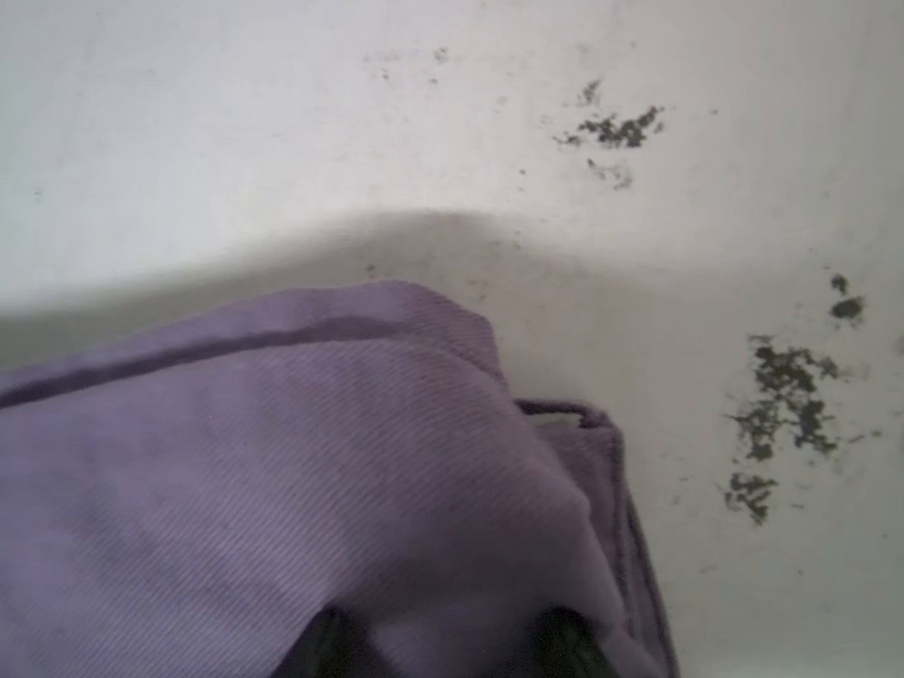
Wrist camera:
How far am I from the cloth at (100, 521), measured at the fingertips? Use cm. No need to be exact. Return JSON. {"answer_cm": 8}
